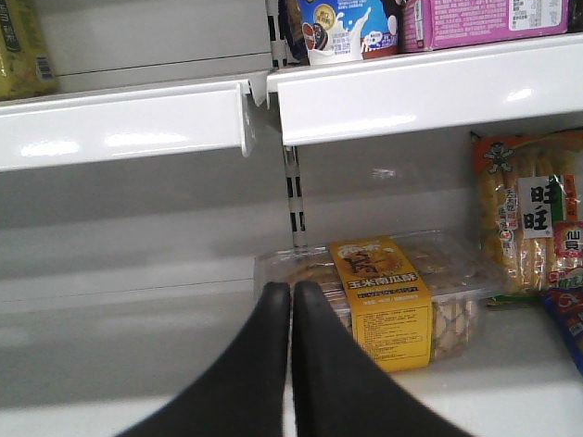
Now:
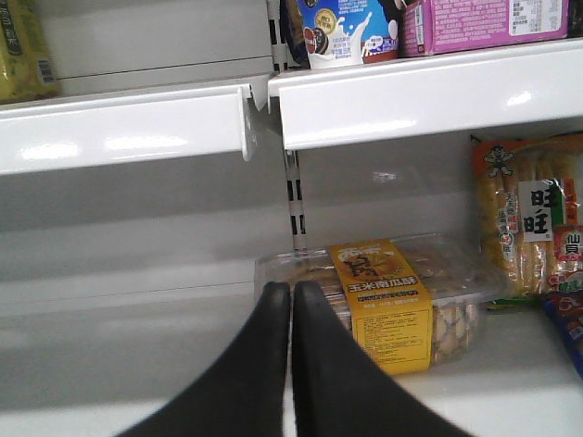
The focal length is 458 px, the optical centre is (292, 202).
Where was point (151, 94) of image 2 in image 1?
[150, 90]
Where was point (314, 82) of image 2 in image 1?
[313, 78]
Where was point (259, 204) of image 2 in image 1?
[258, 201]
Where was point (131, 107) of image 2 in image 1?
[129, 103]
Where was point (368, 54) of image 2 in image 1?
[367, 49]
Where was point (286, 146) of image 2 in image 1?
[286, 142]
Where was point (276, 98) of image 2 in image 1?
[275, 94]
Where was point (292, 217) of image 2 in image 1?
[292, 214]
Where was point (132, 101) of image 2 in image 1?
[130, 97]
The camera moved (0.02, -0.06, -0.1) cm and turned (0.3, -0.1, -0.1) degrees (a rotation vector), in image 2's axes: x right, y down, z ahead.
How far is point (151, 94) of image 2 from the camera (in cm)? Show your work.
Match in image 1: (150, 90)
Lens distortion: small
Without the rotation = (150, 90) rotated by (-0.3, 0.1, 0.1) degrees = (151, 92)
Shift in y = 92 - 94 = -2 px, too small to triangulate
Depth ~ 23.1 cm
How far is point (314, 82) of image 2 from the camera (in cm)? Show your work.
Match in image 1: (313, 78)
Lens distortion: small
Without the rotation = (313, 78) rotated by (-0.3, 0.1, 0.1) degrees = (314, 81)
Shift in y = 81 - 82 = -1 px, too small to triangulate
Depth ~ 20.2 cm
